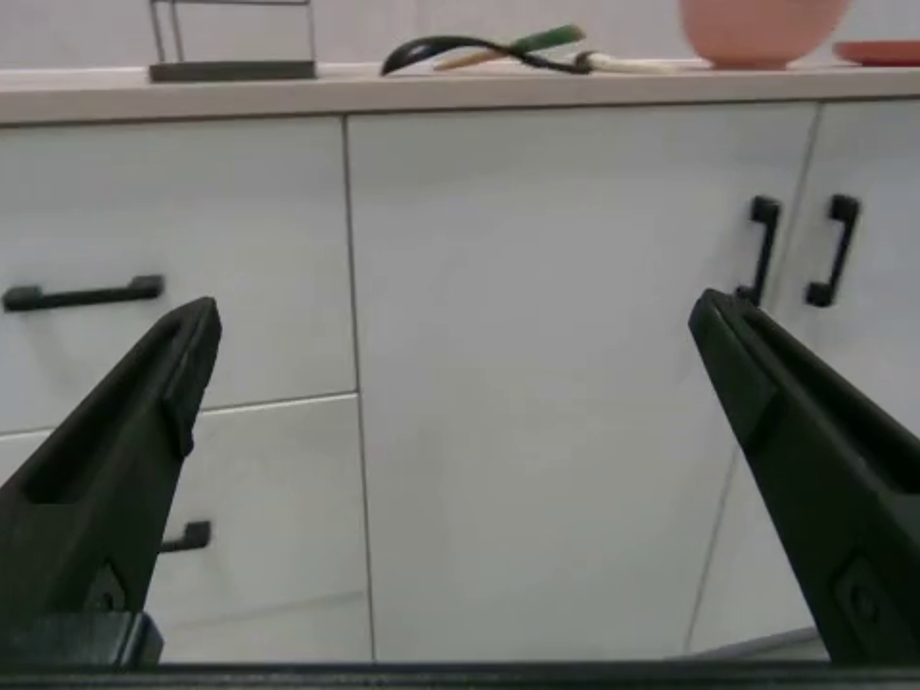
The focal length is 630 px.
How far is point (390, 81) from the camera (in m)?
0.42
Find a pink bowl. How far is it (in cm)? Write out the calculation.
Position in the image: (748, 35)
Edges: (687, 34), (828, 34)
Apparent span = 828 − 687 = 141 px
Real span ≈ 12.5 cm
Depth = focal length × real span ÷ apparent span = 630 × 12.5 ÷ 141 = 55.9 cm
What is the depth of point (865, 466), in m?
0.09
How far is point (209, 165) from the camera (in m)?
0.43
